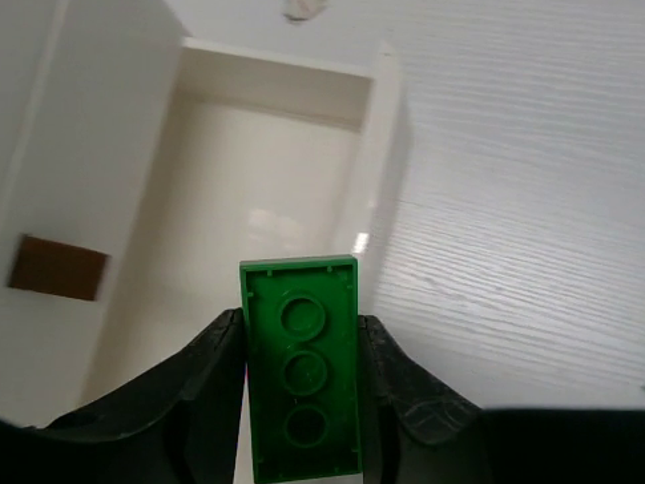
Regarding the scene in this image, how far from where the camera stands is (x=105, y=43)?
21.2cm

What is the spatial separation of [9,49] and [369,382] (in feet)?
0.51

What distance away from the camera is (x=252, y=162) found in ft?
1.06

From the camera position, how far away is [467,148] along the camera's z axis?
0.30 meters

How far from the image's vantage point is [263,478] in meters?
0.14

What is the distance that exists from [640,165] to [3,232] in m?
0.30

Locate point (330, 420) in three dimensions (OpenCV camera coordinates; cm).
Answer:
(0.2, 5.0, 14.3)

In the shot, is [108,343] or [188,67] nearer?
[188,67]

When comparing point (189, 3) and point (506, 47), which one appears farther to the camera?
point (189, 3)

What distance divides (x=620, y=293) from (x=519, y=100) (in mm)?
118

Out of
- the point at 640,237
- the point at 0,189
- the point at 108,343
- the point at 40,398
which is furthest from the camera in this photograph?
the point at 108,343

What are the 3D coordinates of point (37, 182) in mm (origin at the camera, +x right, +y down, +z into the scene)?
(-104, -22, 191)

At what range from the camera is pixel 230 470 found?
0.12 m

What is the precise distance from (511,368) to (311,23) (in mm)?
237

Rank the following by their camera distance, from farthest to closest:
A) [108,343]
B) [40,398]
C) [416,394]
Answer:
[108,343]
[40,398]
[416,394]

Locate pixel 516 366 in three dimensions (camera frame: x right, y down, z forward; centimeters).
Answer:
(10.3, 6.6, 27.4)

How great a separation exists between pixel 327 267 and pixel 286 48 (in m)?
0.23

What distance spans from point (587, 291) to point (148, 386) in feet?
0.82

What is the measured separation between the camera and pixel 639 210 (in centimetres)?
27.4

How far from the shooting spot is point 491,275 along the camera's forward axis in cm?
28.4

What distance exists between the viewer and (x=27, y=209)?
0.619ft

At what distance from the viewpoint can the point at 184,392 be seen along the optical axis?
87mm

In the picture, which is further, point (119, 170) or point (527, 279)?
point (527, 279)
